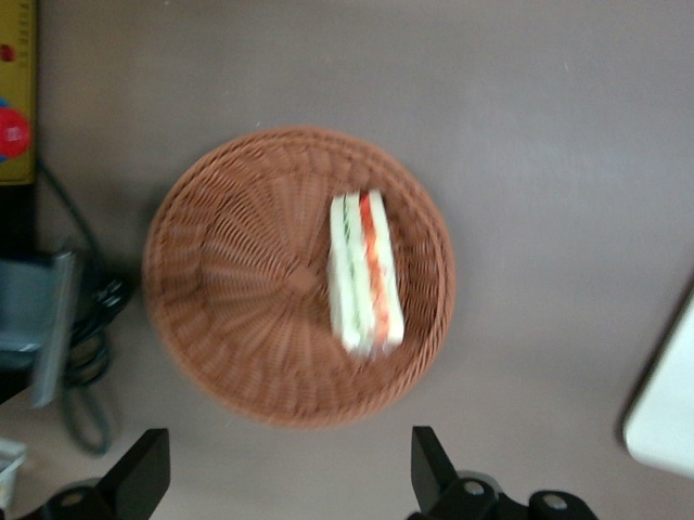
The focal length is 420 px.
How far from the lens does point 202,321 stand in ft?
1.43

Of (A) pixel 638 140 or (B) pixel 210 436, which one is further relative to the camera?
(B) pixel 210 436

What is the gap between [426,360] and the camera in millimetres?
405

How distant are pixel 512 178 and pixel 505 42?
12.5 cm

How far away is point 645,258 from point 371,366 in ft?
1.00

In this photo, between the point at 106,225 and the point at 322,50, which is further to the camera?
the point at 106,225

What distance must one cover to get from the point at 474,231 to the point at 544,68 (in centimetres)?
16.5

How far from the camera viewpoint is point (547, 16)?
385 mm

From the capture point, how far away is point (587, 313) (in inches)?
17.59

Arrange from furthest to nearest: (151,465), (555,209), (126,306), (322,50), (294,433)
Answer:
(294,433) → (126,306) → (555,209) → (322,50) → (151,465)

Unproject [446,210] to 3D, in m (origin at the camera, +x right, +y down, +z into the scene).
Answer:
(0.097, -0.055, 0.426)

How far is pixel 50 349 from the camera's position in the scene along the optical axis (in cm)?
38.3

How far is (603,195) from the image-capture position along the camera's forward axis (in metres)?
0.42

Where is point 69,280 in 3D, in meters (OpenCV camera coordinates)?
(-0.249, 0.013, 0.371)

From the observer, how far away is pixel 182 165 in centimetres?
42.2

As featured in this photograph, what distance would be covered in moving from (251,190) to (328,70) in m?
0.14

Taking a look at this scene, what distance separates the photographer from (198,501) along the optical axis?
1.676 ft

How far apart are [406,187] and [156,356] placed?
0.33m

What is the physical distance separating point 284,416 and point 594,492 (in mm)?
381

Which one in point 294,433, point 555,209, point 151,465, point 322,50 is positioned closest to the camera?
point 151,465

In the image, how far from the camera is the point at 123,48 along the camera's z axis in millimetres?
399

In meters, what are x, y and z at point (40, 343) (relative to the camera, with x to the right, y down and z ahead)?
(-0.300, 0.076, 0.405)

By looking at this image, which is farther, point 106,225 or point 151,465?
point 106,225
